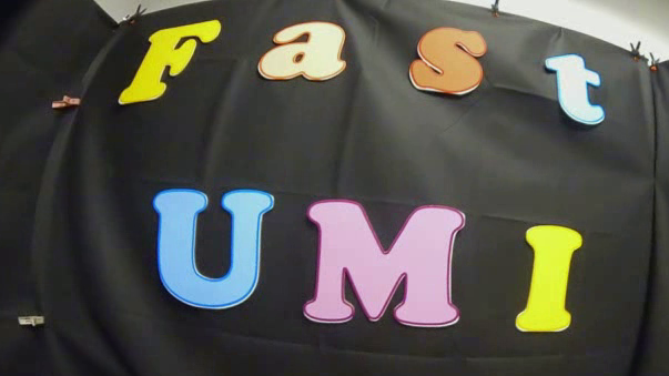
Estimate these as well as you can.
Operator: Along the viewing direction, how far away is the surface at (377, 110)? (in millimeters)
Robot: ~904 mm
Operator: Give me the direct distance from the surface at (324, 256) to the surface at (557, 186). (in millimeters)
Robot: ~632 mm
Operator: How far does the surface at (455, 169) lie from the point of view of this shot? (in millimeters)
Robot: ~856 mm
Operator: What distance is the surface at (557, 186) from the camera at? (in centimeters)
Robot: ~82.5 cm
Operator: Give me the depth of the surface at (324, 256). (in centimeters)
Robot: ~83.0 cm
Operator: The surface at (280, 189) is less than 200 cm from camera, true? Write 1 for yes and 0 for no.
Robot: 1
